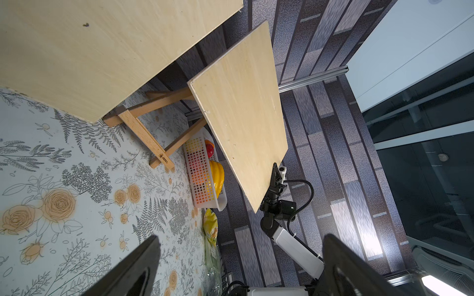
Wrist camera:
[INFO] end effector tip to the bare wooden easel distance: 0.339 m.
